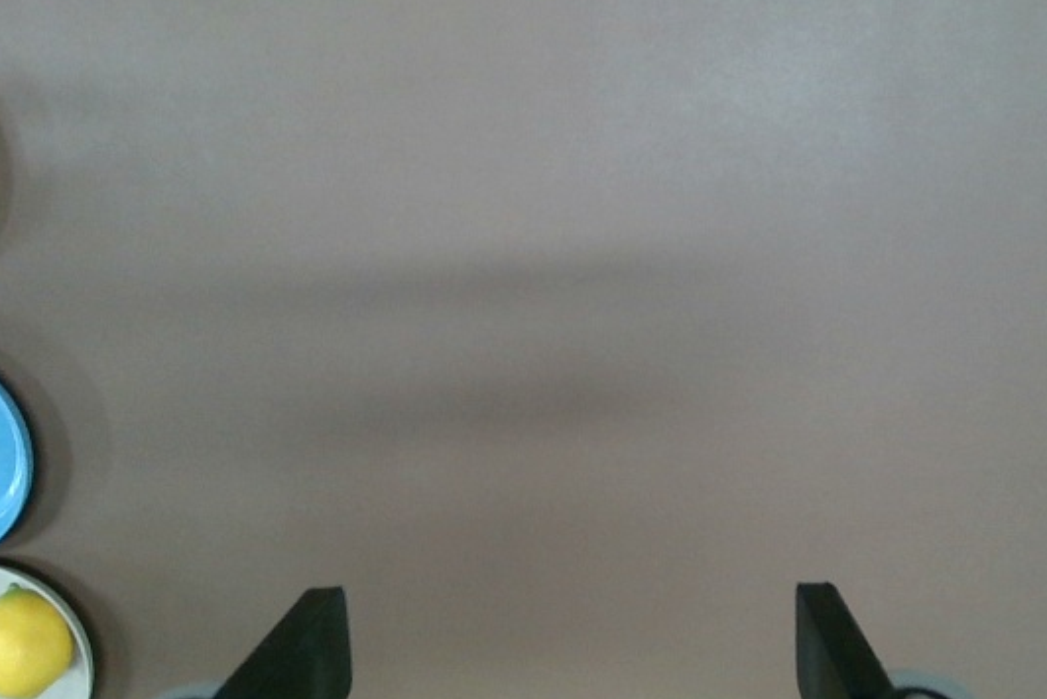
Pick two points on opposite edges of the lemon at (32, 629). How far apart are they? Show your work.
Real size ~ 8.3 cm
Endpoints: (32, 591), (32, 698)
Size in the image = 698 - 591 = 107 px
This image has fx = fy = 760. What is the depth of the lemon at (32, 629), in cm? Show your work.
Distance = focal length * real size / size in the image = 760 * 8.3 / 107 = 59.0 cm
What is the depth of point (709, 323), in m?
0.577
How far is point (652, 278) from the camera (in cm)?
57.2
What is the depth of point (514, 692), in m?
0.649
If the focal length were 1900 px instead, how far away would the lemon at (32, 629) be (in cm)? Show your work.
Distance = focal length * real size / size in the image = 1900 * 8.3 / 107 = 147.4 cm
